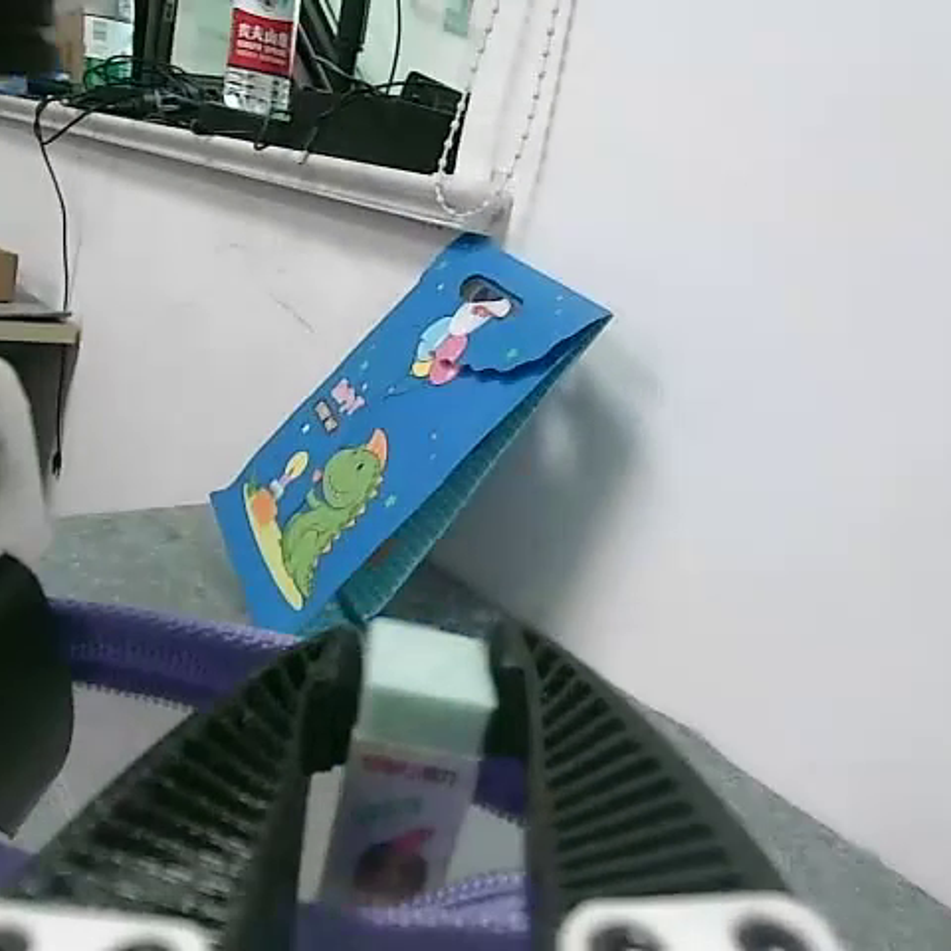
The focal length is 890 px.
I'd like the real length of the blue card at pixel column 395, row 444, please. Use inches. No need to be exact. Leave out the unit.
10
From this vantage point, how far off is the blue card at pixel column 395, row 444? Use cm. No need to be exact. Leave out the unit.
49
